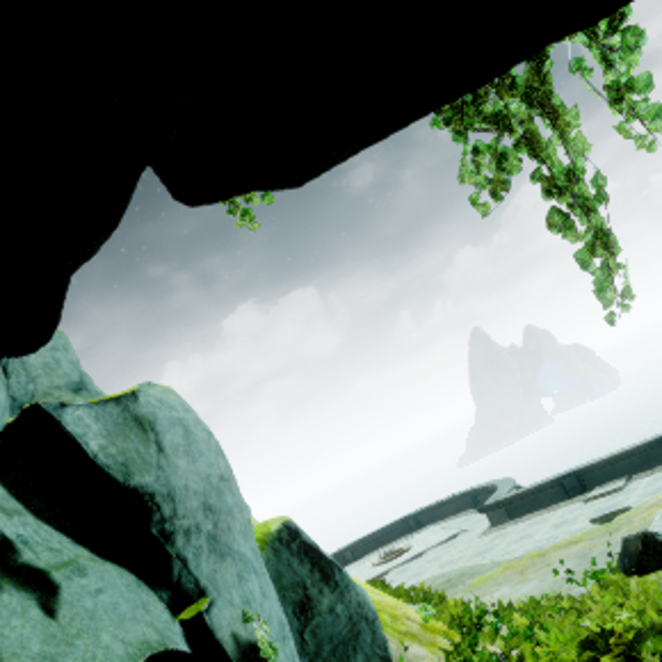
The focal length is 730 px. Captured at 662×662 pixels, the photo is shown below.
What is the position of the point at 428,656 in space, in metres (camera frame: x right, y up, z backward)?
(1.21, -4.08, -8.95)

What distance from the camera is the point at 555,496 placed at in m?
25.7

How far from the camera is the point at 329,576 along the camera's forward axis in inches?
279

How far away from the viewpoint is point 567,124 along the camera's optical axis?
5.89m

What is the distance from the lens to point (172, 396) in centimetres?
663

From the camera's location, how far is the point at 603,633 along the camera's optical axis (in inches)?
281

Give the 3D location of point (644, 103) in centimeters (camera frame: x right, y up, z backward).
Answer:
(241, 174, -578)

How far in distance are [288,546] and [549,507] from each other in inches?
810

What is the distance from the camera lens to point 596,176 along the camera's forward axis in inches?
229

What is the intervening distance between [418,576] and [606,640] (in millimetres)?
18823

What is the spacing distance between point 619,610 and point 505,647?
261 centimetres

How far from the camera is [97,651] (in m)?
4.23

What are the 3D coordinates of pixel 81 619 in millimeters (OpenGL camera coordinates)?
(-1538, -1770, -4362)

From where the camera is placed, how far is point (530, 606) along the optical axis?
1170 cm

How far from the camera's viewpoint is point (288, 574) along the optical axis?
691 centimetres
